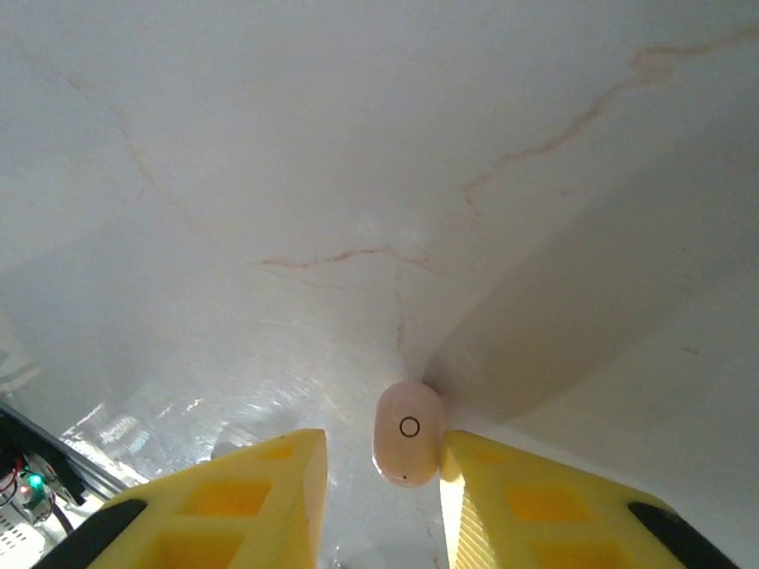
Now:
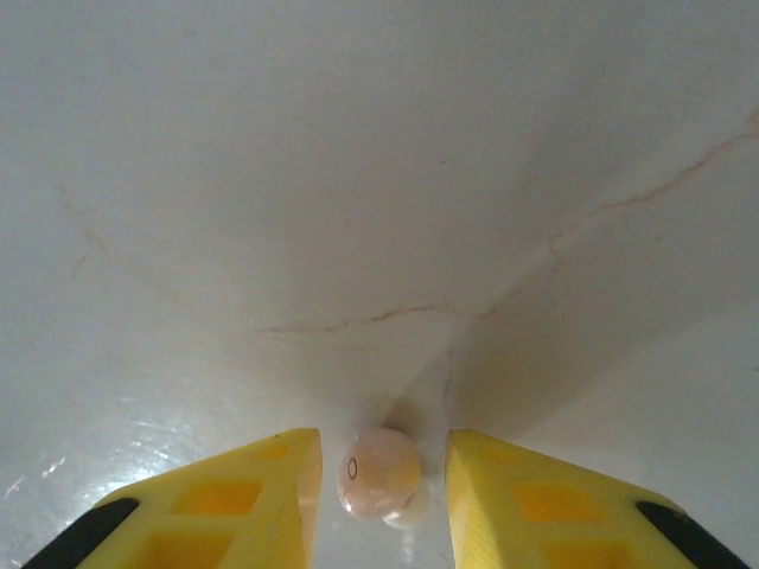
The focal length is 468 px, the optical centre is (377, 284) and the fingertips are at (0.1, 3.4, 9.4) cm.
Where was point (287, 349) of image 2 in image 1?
[275, 281]
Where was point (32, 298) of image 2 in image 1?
[109, 223]
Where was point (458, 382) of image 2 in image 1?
[407, 327]
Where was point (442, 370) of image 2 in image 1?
[392, 313]
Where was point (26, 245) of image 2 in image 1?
[104, 179]
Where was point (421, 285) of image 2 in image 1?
[365, 227]
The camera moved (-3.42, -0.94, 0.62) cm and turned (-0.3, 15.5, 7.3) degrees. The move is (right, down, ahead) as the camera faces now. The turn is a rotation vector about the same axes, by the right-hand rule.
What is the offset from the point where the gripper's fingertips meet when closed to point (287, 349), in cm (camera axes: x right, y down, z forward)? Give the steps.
In image 1: (275, 281)
Lens distortion: small
With the camera's turn undone = (275, 281) rotated by (0.3, -15.5, -7.3) degrees = (131, 301)
Parallax in x = 131 - 287 = -156 px
Pixels from centre = 131 - 377 = -246 px
Depth = (focal length × move right - pixels from centre × move ahead) / parallax = (468 × (-3.42) - (-246) × 0.62) / (-156) = (-1600.56 - (-152.52)) / (-156) = -1448.04 / (-156) = 9.3 cm
Right of the camera = (x - centre x) × depth / focal length = (287 - 377) × 9.3 / 468 = -1.8 cm
Down from the camera = (y - centre y) × depth / focal length = (349 - 284) × 9.3 / 468 = 1.3 cm
From the fingertips = (right, down, depth) - fingertips = (-1.8, 1.3, 9.3) - (0.1, 3.4, 9.4) = (-1.9, -2.1, -0.1) cm
Between the fingers? no
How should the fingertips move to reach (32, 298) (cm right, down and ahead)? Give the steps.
In image 1: (109, 223)
Lens distortion: small
With the camera's turn undone = (109, 223) rotated by (0.3, -15.5, -7.3) degrees = (-104, 258)
Parallax in x = -104 - 32 = -136 px
Pixels from centre = -104 - 377 = -481 px
Depth = (focal length × move right - pixels from centre × move ahead) / parallax = (468 × (-3.42) - (-481) × 0.62) / (-136) = (-1600.56 - (-298.22)) / (-136) = -1302.34 / (-136) = 9.6 cm
Right of the camera = (x - centre x) × depth / focal length = (32 - 377) × 9.6 / 468 = -7.1 cm
Down from the camera = (y - centre y) × depth / focal length = (298 - 284) × 9.6 / 468 = 0.3 cm
From the fingertips = (right, down, depth) - fingertips = (-7.1, 0.3, 9.6) - (0.1, 3.4, 9.4) = (-7.2, -3.1, 0.2) cm
Between the fingers? no
